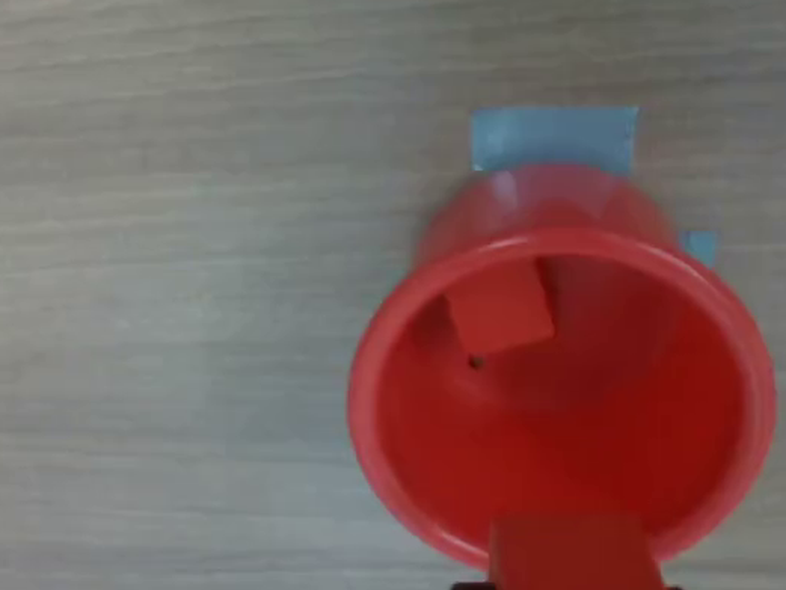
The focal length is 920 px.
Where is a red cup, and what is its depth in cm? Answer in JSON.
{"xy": [558, 364], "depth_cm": 27.8}
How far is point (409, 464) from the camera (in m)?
0.231
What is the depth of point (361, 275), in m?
0.280
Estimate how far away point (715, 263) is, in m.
0.266
